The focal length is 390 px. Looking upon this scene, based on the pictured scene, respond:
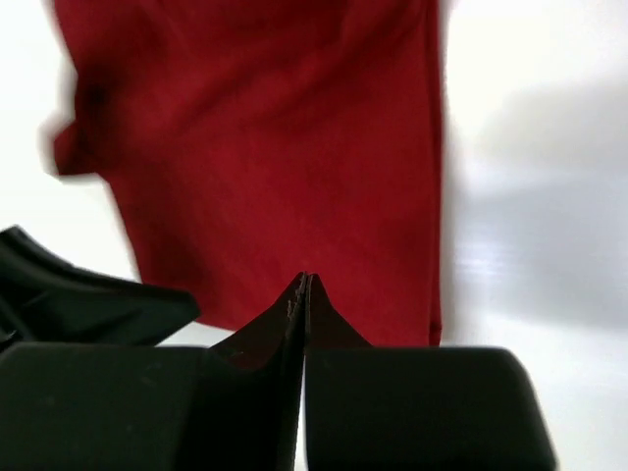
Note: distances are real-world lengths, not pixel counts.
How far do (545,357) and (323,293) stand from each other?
142mm

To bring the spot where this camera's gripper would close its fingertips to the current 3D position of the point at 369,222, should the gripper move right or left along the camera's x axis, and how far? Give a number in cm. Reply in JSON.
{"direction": "right", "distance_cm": 3.1}

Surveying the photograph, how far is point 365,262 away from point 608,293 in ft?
0.376

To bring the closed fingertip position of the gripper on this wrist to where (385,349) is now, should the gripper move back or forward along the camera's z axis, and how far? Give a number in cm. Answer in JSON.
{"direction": "back", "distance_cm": 11.5}

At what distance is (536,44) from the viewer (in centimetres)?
14.6

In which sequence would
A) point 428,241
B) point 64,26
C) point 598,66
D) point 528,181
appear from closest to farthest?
point 598,66 → point 528,181 → point 428,241 → point 64,26

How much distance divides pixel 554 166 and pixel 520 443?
0.160 metres

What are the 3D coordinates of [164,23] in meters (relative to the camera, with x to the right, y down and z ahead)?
(-0.087, -0.115, 0.209)

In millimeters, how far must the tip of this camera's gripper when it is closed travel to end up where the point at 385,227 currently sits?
70

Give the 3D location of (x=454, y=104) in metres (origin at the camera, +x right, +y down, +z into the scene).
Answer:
(0.058, -0.056, 0.168)

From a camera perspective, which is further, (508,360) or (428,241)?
(428,241)

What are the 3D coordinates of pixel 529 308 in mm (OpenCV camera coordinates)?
(102, 37, 189)

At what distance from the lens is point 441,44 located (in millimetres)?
161

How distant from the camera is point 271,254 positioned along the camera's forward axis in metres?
0.250

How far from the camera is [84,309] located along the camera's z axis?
0.217 metres

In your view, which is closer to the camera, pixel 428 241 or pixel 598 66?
pixel 598 66

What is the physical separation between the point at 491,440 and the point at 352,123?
17.3cm

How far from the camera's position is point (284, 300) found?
114 millimetres

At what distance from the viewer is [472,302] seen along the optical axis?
0.202m

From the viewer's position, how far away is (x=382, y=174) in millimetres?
191

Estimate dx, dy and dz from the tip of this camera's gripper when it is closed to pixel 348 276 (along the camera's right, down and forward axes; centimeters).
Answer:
(2.1, 0.6, 7.7)

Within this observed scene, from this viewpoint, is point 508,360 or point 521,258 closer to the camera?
point 508,360

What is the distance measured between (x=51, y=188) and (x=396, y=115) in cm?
33.8

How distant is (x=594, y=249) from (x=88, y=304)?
25.9 cm

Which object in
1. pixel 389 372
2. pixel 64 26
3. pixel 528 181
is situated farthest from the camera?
pixel 64 26

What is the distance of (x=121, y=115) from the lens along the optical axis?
26.1 centimetres

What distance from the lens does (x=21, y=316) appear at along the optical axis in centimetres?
20.1
